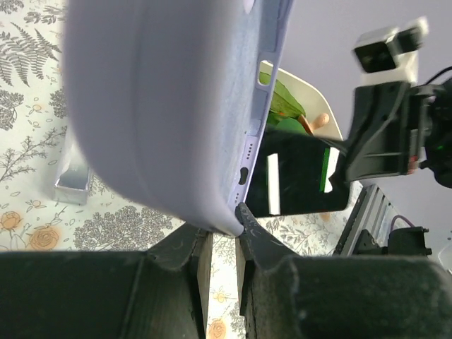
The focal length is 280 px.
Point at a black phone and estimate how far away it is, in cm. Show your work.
Position in the image: (291, 183)
Endpoints: (294, 214), (308, 136)
Span in the image = √((308 - 294)² + (214 - 136)²) = 79 px
Real span ≈ 6.9 cm
Distance = focal length · real span / span in the image = 280 · 6.9 / 79 = 24.5 cm
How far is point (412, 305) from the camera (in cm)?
3.0
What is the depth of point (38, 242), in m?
0.304
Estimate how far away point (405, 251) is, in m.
0.519
